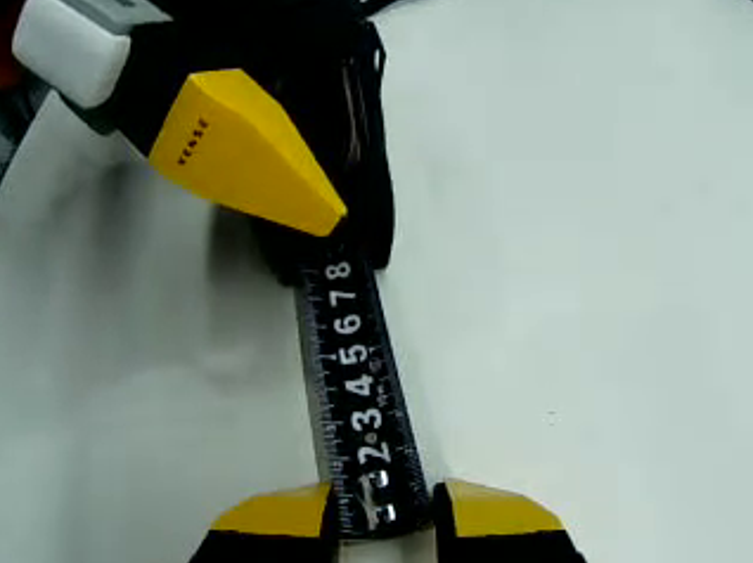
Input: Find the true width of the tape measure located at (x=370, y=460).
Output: about 2.3 cm
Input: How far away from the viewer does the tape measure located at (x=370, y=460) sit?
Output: about 11.6 cm
